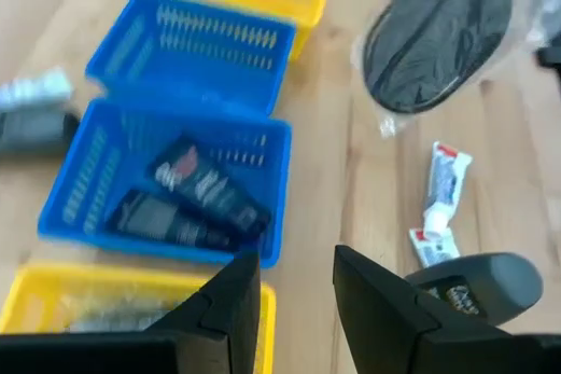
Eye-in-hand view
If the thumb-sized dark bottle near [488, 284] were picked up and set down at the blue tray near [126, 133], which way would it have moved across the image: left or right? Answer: Left.
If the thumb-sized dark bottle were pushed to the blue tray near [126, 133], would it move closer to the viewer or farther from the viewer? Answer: Farther.
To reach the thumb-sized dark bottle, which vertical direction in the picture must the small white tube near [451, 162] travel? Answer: Down.
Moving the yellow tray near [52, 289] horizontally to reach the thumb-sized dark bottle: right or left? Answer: Right.
